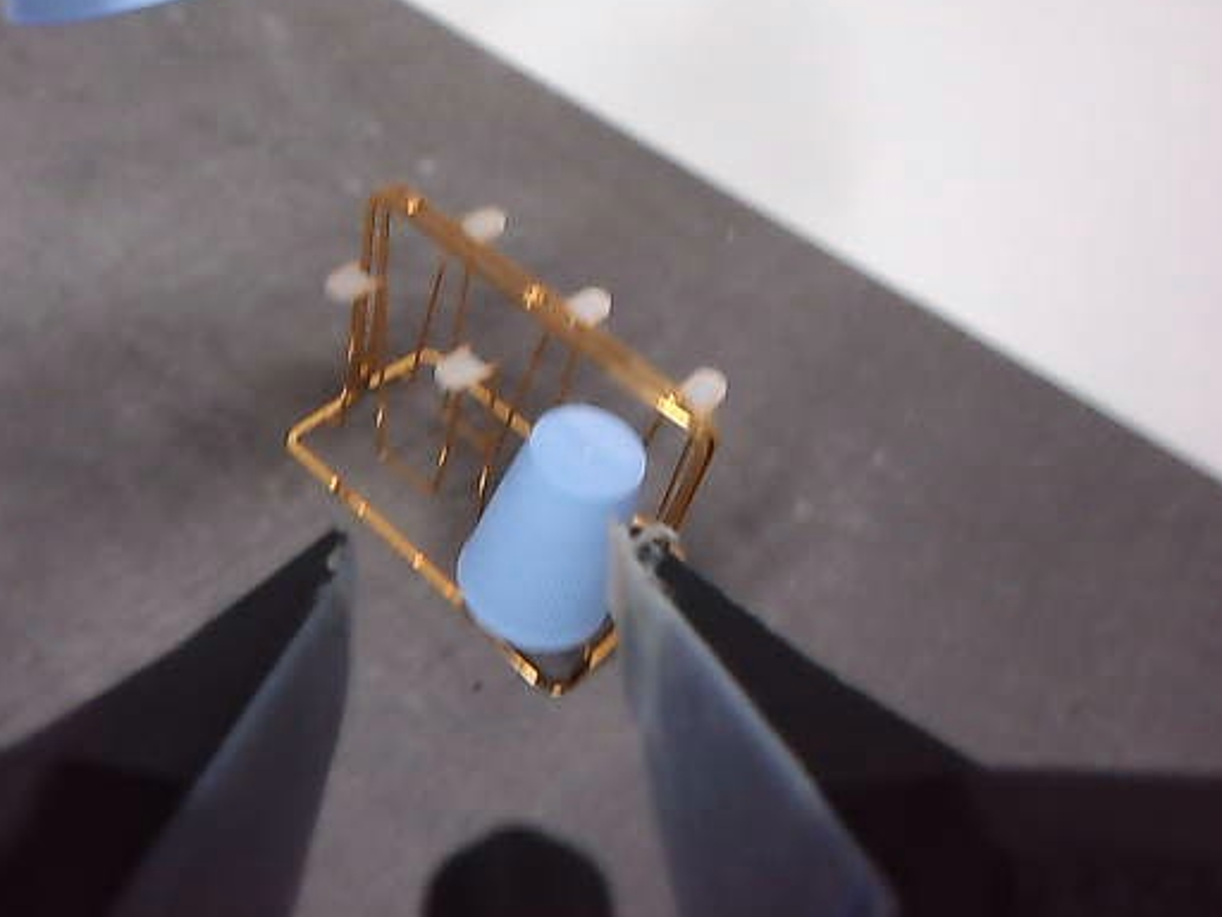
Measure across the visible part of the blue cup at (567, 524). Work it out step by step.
Actual span ≈ 12.5 cm
Edges: (503, 639), (624, 423)
Span in pixels = √((624 - 503)² + (639 - 423)²) = 248 px
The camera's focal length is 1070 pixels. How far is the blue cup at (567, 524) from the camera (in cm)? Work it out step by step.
Distance from the camera = focal length · actual span / span in pixels = 1070 · 12.5 / 248 = 53.9 cm
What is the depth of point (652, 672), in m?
0.113
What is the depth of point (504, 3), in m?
0.993
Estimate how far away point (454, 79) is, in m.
0.974
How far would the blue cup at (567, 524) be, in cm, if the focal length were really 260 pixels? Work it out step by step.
Distance from the camera = focal length · actual span / span in pixels = 260 · 12.5 / 248 = 13.1 cm
